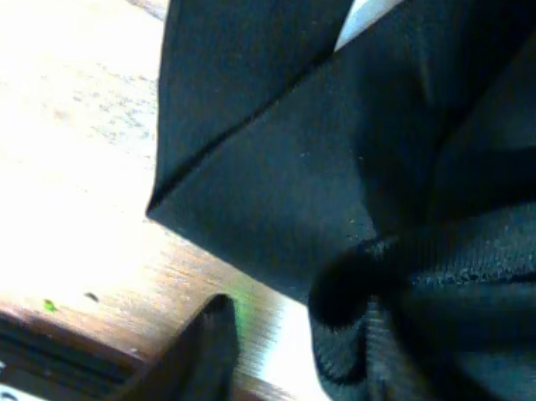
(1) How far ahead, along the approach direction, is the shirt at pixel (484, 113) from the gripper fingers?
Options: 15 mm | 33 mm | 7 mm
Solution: 33 mm
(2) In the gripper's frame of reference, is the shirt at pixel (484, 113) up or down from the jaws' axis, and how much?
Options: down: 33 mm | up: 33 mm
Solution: up: 33 mm
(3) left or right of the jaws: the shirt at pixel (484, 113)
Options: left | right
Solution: right
